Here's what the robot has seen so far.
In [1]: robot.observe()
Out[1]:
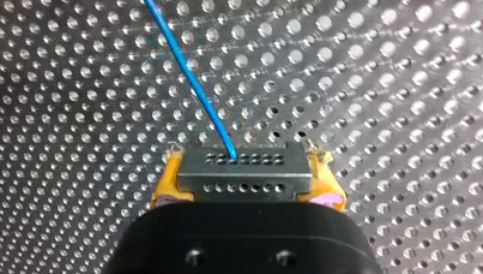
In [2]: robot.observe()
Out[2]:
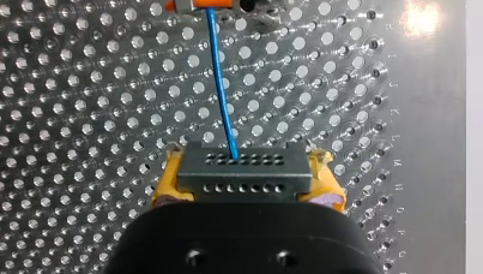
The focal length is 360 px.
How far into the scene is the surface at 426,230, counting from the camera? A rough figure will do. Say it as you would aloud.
Twenty-nine centimetres.

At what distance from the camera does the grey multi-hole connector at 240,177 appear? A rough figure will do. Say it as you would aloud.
Twelve centimetres.

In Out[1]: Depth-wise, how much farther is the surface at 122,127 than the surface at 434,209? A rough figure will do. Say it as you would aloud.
Six centimetres.

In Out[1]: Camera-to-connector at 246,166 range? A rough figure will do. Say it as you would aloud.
Thirteen centimetres.

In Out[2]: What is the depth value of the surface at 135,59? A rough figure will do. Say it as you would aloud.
Twenty-eight centimetres.

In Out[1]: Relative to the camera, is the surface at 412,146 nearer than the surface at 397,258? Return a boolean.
True

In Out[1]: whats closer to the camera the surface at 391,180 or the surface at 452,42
The surface at 452,42.

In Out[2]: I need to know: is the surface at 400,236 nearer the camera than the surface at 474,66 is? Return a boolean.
False

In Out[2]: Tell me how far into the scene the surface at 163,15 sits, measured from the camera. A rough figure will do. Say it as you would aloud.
Twenty-seven centimetres.

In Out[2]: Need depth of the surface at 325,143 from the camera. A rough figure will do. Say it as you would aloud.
Twenty-eight centimetres.

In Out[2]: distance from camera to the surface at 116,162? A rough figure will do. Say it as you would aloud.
Thirty centimetres.

